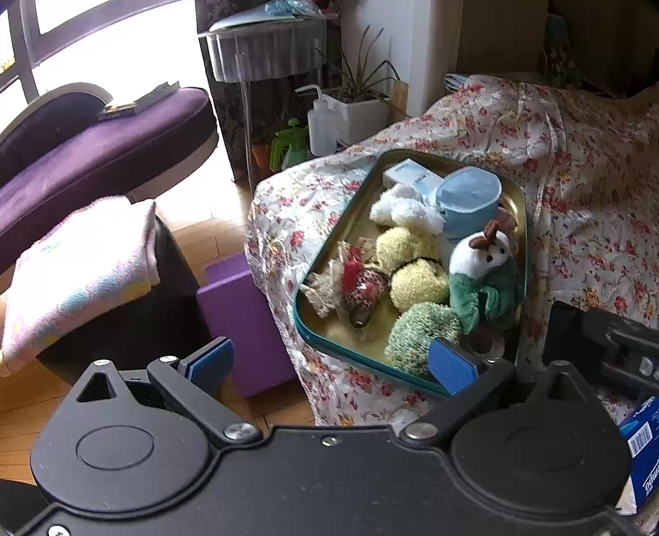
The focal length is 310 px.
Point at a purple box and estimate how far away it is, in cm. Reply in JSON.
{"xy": [239, 322], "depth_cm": 52.2}
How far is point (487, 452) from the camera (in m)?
0.049
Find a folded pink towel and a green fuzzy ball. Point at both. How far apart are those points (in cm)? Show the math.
Folded pink towel: at (78, 264), depth: about 35.4 cm
Green fuzzy ball: at (420, 334), depth: about 21.2 cm
Offset across the image: about 45.8 cm
Depth offset = 35.4 - 21.2 = 14.2 cm
Distance = sqrt(offset across the image^2 + depth offset^2) = sqrt(45.8^2 + 14.2^2) = 48.0 cm
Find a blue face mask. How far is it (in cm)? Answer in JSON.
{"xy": [468, 200], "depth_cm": 26.7}
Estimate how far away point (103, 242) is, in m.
0.388
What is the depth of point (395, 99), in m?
0.577
